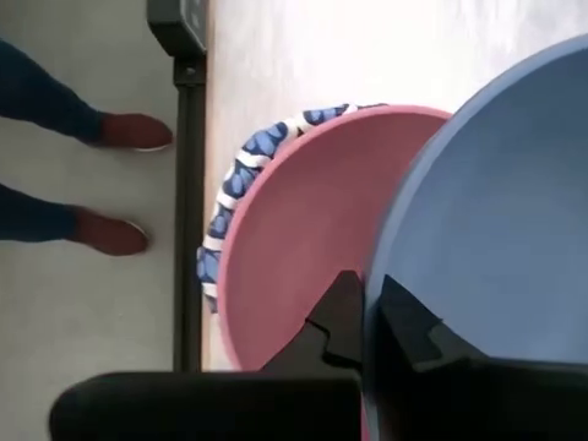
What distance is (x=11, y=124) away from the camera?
1.103 meters

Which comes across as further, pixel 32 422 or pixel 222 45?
pixel 32 422

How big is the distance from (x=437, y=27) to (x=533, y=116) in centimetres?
21.8

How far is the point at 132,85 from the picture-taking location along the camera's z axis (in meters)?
1.096

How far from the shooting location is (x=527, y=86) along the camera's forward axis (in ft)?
0.353

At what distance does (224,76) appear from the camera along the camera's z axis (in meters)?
0.304

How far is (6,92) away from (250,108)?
0.622m

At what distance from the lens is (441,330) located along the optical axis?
0.070 m

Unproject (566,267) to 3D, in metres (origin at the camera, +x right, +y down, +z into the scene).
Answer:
(0.098, 0.017, 0.137)

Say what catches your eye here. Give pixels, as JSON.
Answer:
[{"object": "pink bowl", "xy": [288, 233]}]

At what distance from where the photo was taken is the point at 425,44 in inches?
11.69

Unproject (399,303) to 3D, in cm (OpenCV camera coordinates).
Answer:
(2.2, 1.7, 8.3)

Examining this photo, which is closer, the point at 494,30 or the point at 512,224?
the point at 512,224

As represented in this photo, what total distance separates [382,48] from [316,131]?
6.75 inches

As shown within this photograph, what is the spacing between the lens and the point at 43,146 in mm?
1094

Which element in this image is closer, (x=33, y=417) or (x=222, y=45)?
(x=222, y=45)

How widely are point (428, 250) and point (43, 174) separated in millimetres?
1197

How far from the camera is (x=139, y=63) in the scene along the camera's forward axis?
43.33 inches
